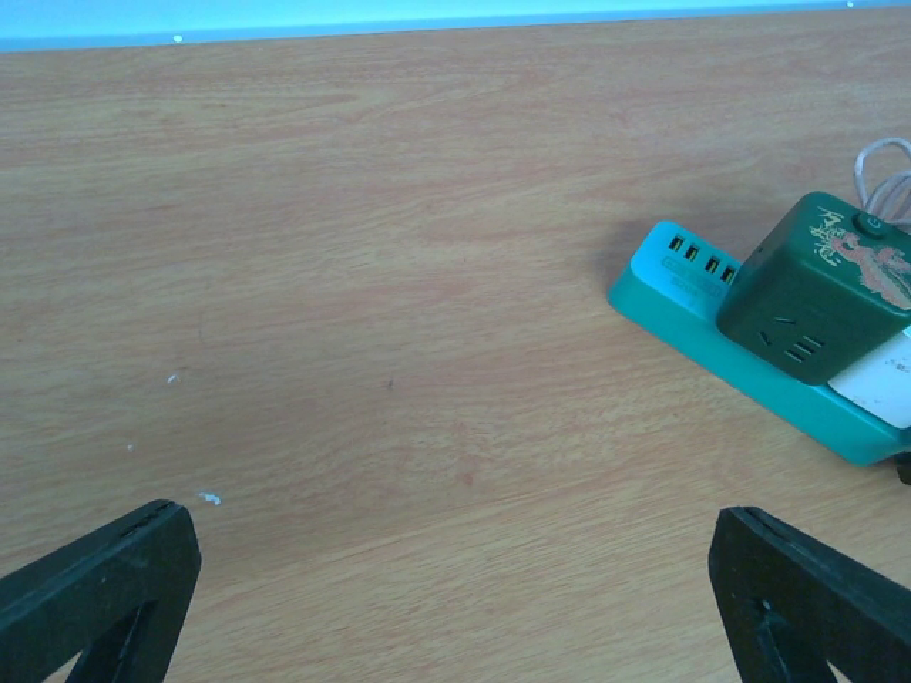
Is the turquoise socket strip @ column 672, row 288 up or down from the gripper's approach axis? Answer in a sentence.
You'd move down.
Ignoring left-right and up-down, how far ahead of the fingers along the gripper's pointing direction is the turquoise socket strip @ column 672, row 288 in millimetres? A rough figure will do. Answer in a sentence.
I'd say 197 mm.
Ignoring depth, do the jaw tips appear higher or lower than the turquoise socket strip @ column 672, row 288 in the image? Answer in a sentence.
In the image, the jaw tips appear lower than the turquoise socket strip @ column 672, row 288.
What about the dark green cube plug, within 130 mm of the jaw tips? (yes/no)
No
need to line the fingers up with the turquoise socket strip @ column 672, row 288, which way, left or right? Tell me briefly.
Right.
